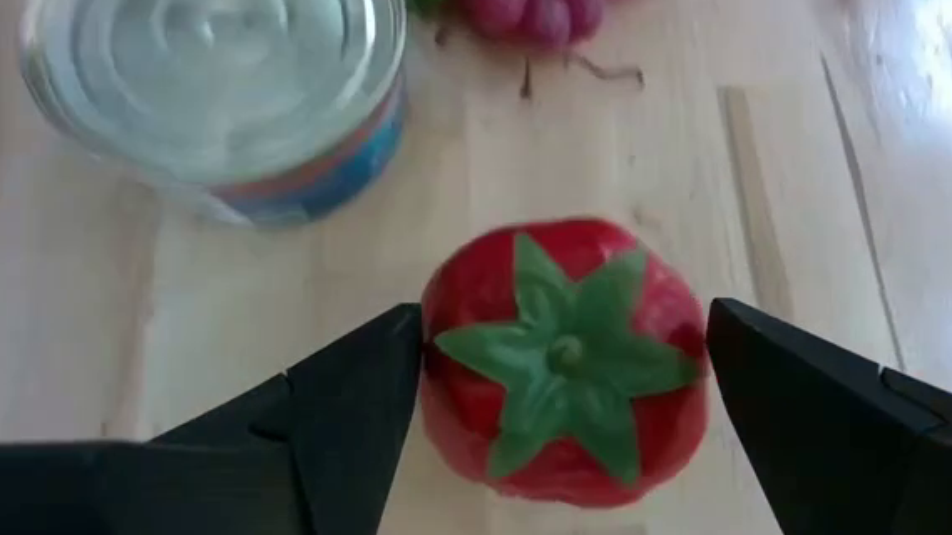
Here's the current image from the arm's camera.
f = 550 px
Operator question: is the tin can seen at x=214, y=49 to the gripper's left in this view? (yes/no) Yes
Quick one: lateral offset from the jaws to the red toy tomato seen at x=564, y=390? Lining my fingers up with the red toy tomato seen at x=564, y=390 takes a sideways move of 0.3 cm to the left.
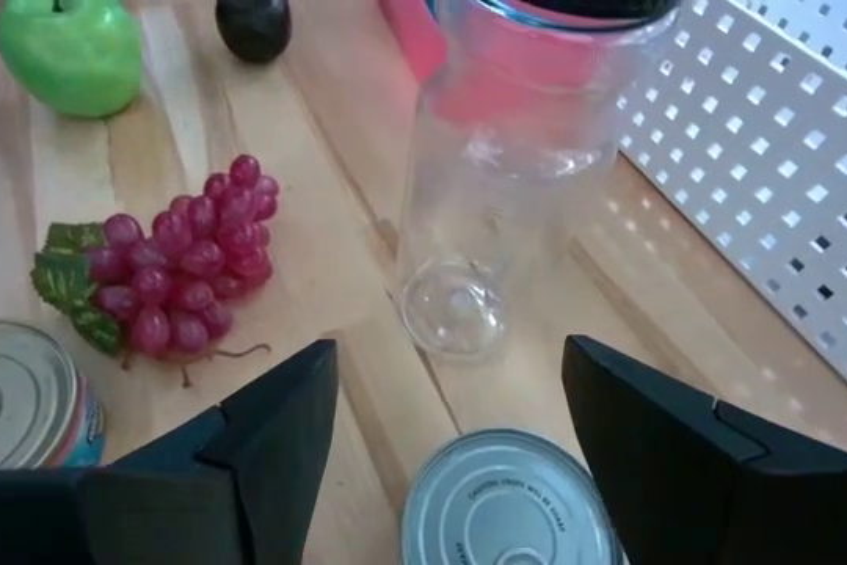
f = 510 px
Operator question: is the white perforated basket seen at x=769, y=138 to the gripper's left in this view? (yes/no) No
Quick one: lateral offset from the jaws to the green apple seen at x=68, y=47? Lining my fingers up with the green apple seen at x=68, y=47 takes a sideways move of 21.9 cm to the left.
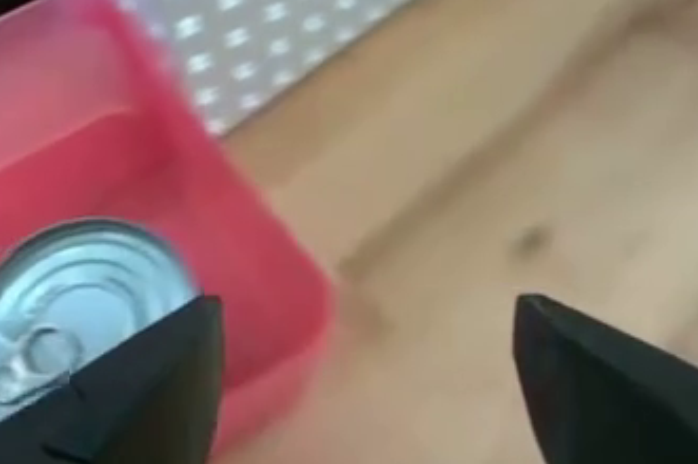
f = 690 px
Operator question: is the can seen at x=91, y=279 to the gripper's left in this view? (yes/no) Yes
